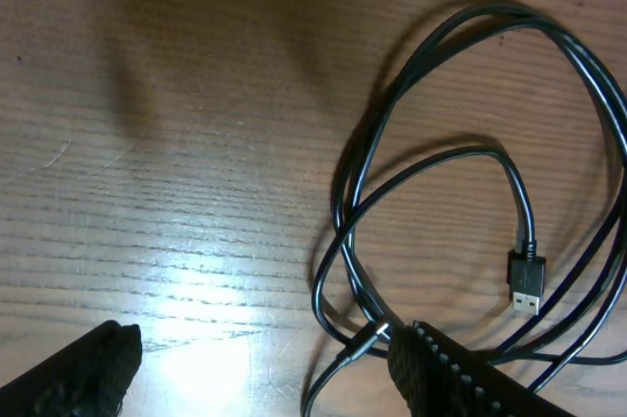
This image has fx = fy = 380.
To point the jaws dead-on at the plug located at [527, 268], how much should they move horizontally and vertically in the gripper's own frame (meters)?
Go 0.137 m to the right and 0.041 m down.
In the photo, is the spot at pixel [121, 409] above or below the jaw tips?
The spot at pixel [121, 409] appears below the jaw tips in the photo.
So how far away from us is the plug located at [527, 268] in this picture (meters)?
Maybe 0.196 m.
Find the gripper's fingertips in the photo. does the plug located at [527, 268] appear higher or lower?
The plug located at [527, 268] is higher in the photo.
